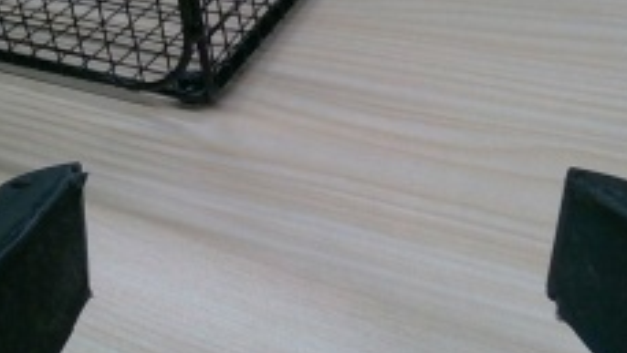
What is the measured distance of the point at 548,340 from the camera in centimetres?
15.6

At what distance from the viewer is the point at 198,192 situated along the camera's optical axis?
194 millimetres

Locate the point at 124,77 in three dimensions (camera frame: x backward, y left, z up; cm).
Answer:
(-23.0, 7.5, 3.9)

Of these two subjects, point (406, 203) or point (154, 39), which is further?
point (154, 39)

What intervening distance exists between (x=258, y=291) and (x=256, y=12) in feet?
0.508

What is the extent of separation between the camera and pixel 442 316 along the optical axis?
0.162m

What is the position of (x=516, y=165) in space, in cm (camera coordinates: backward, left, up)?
(-20.2, -6.6, 0.4)

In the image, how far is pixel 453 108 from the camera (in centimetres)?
22.7

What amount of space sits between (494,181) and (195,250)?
0.097 meters

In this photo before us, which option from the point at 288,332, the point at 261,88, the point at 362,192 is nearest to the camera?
the point at 288,332

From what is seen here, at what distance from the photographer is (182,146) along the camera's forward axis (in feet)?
0.689

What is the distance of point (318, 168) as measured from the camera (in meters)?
0.201

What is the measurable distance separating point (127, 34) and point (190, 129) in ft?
0.266

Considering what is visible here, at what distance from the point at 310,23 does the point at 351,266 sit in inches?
5.58

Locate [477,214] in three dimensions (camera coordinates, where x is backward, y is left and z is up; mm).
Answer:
(-186, -49, -11)

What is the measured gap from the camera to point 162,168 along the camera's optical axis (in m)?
0.202

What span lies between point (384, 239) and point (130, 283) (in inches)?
2.96

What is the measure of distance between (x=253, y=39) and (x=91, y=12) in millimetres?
97

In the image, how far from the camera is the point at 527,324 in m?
0.160

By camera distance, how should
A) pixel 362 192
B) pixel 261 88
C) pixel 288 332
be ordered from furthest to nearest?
pixel 261 88, pixel 362 192, pixel 288 332

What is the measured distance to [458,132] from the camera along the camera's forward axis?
21.6 cm

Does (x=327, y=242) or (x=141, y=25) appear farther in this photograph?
(x=141, y=25)

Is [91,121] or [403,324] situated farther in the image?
[91,121]
